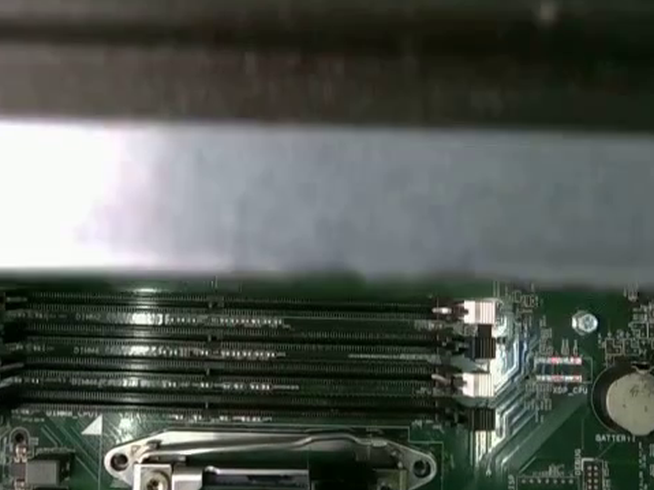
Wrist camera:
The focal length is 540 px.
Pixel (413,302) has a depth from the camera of 17.1 cm.
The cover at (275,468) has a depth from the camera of 16.3 cm.
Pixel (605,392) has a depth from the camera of 17.0 cm.
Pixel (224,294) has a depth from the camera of 16.8 cm.
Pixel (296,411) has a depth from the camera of 16.7 cm.
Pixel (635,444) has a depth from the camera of 17.4 cm.
